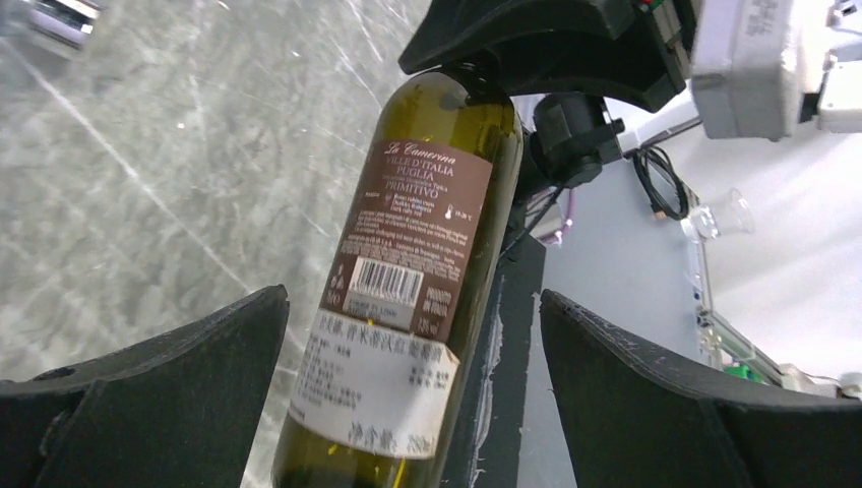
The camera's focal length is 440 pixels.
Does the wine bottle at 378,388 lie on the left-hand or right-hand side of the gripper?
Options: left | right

left

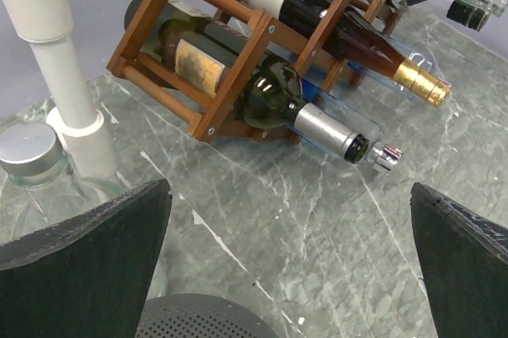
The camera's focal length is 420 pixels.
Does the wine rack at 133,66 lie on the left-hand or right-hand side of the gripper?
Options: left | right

left

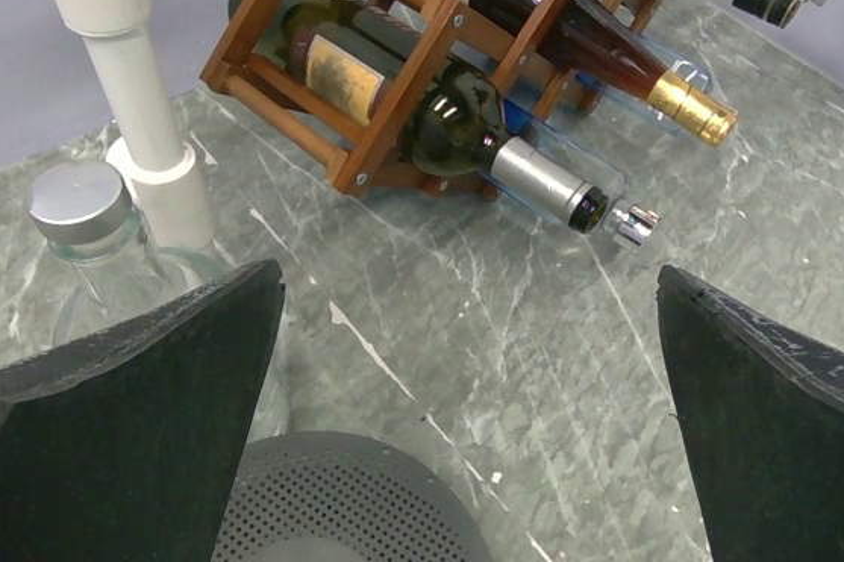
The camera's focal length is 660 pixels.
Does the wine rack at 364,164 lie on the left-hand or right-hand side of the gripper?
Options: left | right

left

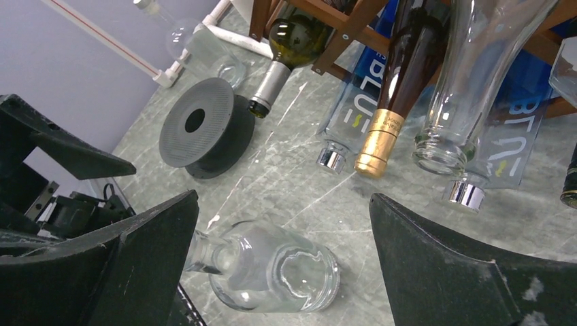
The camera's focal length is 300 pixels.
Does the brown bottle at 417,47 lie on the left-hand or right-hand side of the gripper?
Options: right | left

right

